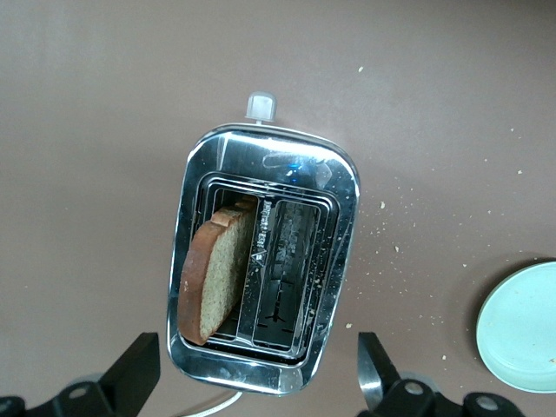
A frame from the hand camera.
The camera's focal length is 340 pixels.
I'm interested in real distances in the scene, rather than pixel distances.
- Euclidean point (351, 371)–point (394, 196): 0.276 metres
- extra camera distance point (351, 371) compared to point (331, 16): 0.103 metres
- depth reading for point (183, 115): 0.446 metres
